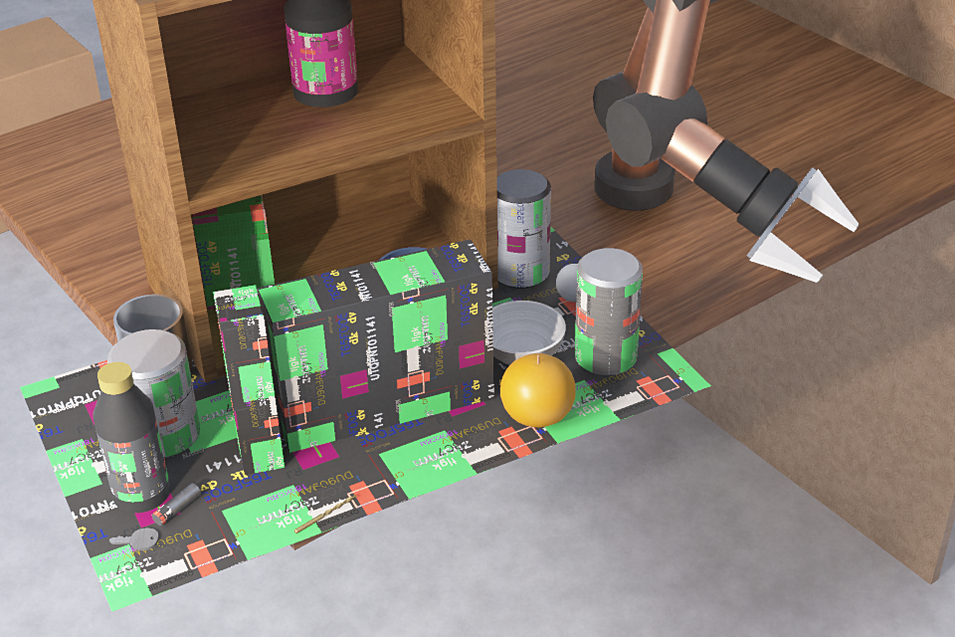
How far is the can at 163,384 from me, looking through this camera? Use m. A rough figure will do. Format: JSON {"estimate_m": 1.4}
I'm checking: the spot at pixel 77,541 further than 1.8 meters from the camera? Format: JSON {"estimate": true}
Calculate the distance from the bowl at 525,329 to the battery at 176,505. Use m. A rough figure will do. Format: JSON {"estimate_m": 0.4}
What's the distance to the bowl at 525,329 from the camera position? Use m. A rough figure will do. Format: JSON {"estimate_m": 1.6}
Would you say the battery at 176,505 is behind the spot at pixel 103,83, depth-wise, from the camera's view? Format: JSON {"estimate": false}
Is the spot at pixel 859,214 nearer to the camera than the spot at pixel 23,427, or the other way round? Format: JSON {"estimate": "spot at pixel 859,214"}
For the log: distance between the can at 163,384 and the spot at pixel 859,214? Use m. A rough figure will do. Format: JSON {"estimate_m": 0.9}
What's the depth of the spot at pixel 655,58 in this frame? Use m. A rough figure will do. Format: JSON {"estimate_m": 1.5}
